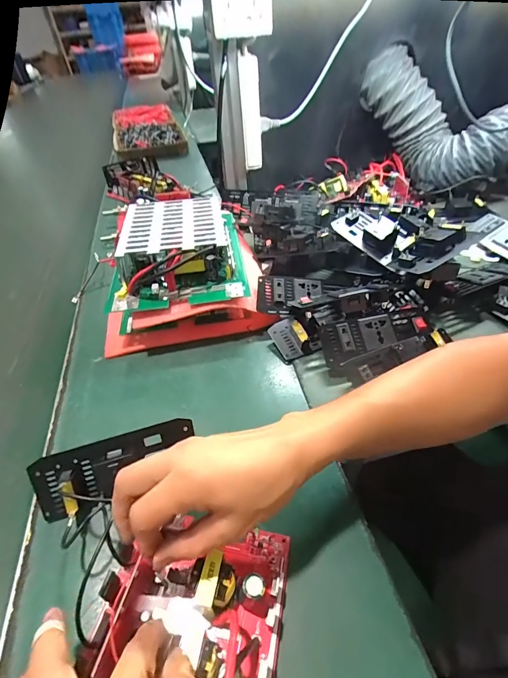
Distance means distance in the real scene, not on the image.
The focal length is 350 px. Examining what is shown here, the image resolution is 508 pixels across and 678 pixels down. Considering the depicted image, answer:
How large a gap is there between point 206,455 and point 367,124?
794 millimetres

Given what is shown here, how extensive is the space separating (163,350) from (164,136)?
1.038 m

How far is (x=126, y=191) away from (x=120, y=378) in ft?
1.895

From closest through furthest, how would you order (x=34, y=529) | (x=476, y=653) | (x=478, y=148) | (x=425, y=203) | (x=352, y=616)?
(x=352, y=616)
(x=34, y=529)
(x=476, y=653)
(x=478, y=148)
(x=425, y=203)

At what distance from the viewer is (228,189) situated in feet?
2.329

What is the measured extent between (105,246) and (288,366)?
1.570 feet

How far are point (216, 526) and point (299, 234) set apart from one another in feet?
1.441

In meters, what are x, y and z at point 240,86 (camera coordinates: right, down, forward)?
(-0.022, -0.418, 0.583)

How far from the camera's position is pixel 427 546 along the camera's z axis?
407mm

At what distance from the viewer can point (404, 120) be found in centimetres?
71.8

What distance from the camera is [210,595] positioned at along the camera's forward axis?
0.241 m

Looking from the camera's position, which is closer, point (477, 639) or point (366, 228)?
point (477, 639)

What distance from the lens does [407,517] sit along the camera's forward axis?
422 millimetres

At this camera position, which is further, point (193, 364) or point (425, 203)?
point (425, 203)

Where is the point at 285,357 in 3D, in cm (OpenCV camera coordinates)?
(4.0, 2.4, 44.4)

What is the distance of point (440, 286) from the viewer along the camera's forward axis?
474mm

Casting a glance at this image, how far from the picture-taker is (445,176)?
2.269 ft

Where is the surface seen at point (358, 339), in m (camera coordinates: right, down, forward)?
(0.125, 0.000, 0.419)

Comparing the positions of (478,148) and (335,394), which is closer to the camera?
(335,394)

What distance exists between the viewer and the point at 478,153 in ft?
2.116

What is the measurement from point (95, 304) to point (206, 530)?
427 millimetres

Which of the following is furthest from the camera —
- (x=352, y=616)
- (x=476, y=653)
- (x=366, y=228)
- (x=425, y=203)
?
(x=425, y=203)

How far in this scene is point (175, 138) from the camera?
122.2cm
